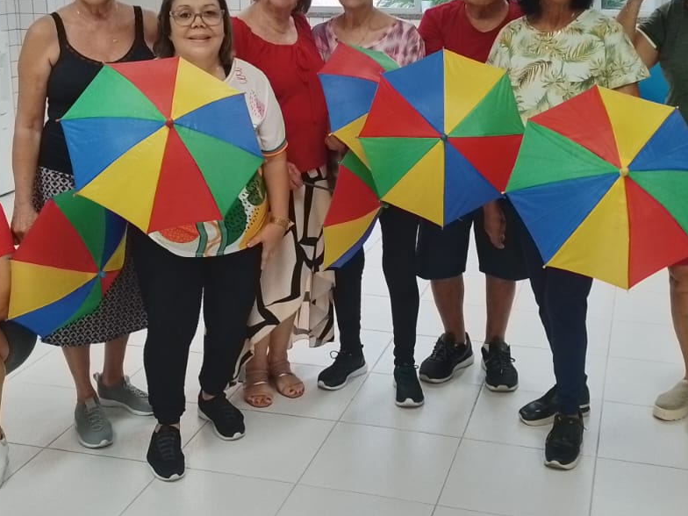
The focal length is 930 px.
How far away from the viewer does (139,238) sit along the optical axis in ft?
8.06

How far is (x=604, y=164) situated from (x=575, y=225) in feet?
0.50

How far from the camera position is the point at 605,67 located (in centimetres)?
236

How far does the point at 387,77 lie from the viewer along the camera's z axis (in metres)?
2.27

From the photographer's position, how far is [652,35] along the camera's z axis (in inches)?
99.1

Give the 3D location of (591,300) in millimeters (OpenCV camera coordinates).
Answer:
(1041, 174, 3934)

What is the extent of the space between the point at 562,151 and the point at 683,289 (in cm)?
85

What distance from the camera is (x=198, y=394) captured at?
3.01 metres

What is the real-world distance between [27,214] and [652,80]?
69.9 inches

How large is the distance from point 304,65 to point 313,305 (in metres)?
0.76

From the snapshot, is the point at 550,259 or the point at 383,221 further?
the point at 383,221

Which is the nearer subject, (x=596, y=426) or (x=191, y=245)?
(x=191, y=245)

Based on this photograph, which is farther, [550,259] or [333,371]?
[333,371]

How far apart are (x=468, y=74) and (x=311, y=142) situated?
0.59 meters

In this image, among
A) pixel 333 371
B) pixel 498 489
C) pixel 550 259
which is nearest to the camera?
pixel 550 259

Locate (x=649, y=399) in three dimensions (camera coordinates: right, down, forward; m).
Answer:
(0.98, 0.45, 3.02)

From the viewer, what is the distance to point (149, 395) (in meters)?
2.68

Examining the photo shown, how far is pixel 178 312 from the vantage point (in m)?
2.47

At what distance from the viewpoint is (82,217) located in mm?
2358

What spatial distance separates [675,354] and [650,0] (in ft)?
12.4

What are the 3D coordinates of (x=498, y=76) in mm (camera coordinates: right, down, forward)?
(377, -444, 2249)

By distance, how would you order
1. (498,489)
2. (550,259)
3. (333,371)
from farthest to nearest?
(333,371) > (498,489) > (550,259)

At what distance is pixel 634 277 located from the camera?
2070 millimetres
